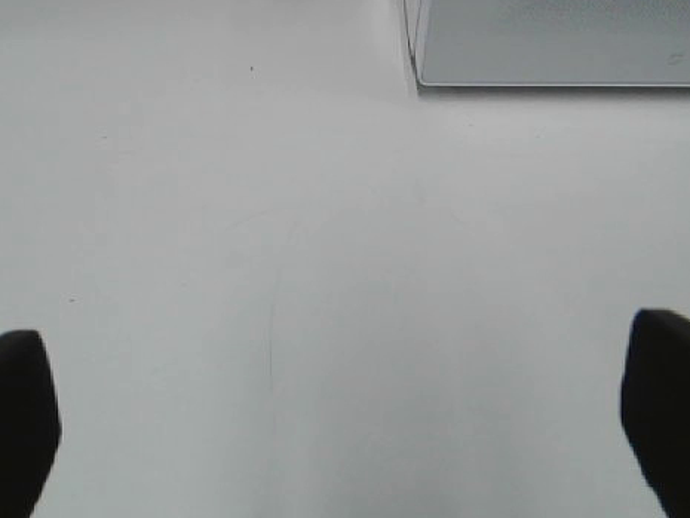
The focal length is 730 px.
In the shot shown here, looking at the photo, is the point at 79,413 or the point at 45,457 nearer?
the point at 45,457

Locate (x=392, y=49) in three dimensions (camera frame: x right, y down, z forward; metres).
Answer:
(0.037, -0.164, 0.571)

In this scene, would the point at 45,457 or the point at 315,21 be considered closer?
the point at 45,457

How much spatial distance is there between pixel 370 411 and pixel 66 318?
0.181 meters

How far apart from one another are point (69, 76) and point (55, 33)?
55 mm

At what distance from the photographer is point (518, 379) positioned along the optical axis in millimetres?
403

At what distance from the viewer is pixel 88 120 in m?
0.515

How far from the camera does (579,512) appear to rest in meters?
0.362

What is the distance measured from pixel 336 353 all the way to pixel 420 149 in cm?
17.2

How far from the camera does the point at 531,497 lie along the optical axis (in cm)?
36.5

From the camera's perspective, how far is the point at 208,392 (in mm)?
394

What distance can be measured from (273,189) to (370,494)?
8.20 inches

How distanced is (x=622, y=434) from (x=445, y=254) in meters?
0.140

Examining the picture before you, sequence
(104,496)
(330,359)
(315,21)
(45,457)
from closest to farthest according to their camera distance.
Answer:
1. (45,457)
2. (104,496)
3. (330,359)
4. (315,21)

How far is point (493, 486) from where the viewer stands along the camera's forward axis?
0.368 m

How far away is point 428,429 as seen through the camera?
0.385 meters

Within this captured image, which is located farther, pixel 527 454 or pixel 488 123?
pixel 488 123

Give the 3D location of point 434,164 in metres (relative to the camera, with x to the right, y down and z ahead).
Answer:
(0.061, -0.065, 0.498)

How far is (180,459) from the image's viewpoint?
1.221 feet

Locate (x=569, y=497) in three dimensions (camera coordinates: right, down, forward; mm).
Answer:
(110, 117, 366)

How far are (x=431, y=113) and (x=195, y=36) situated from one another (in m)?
0.200

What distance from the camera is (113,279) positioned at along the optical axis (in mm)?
436

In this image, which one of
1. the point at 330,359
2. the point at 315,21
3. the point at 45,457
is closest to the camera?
the point at 45,457
